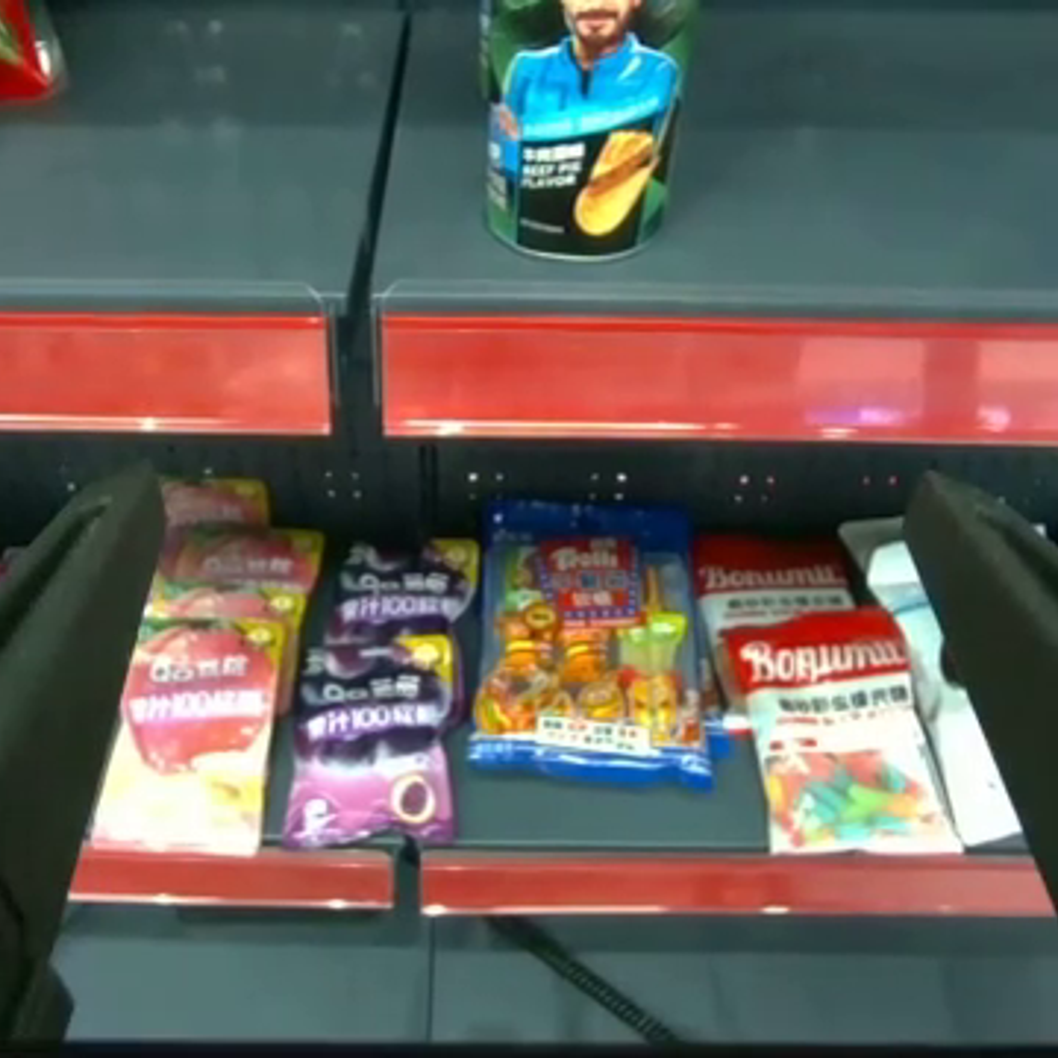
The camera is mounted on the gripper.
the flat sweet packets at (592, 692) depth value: 64.6 cm
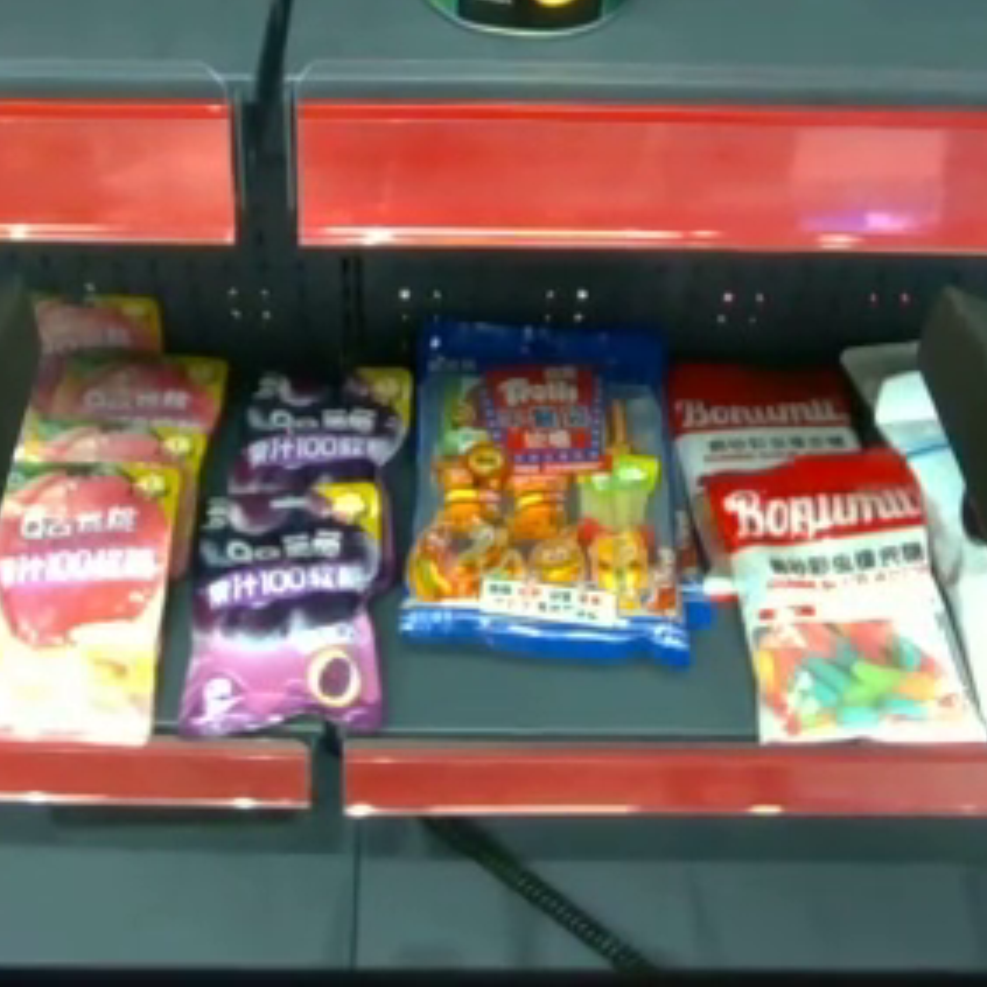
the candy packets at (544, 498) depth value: 66.8 cm
